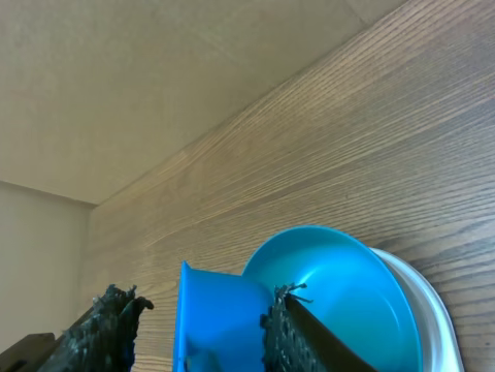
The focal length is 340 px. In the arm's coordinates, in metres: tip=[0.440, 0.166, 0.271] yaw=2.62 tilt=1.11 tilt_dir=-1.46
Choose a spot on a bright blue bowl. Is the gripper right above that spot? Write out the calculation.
Bright blue bowl: pixel (312, 254)
Spot straight below the gripper: (476, 316)
Gap right in the image ≈ -0.099 m
Gap up in the image ≈ 0.055 m
Image right, in the arm's axes = (cos(yaw), sin(yaw)) = (cos(2.62), sin(2.62)) = (-0.867, 0.498)
Image up, in the arm's axes = (-sin(yaw), cos(yaw)) = (-0.498, -0.867)
Move = gap right × image right + gap up × image up = -0.099 × (-0.867, 0.498) + 0.055 × (-0.498, -0.867) = (0.058, -0.097) m
Goal = tip + move = (0.440, 0.166) + (0.058, -0.097) = (0.498, 0.069) m
Distance to move = √(0.058² + (-0.097)²) = 0.113 m
Lined up (within 0.02 m)? 0.113 ≥ 0.02, so no
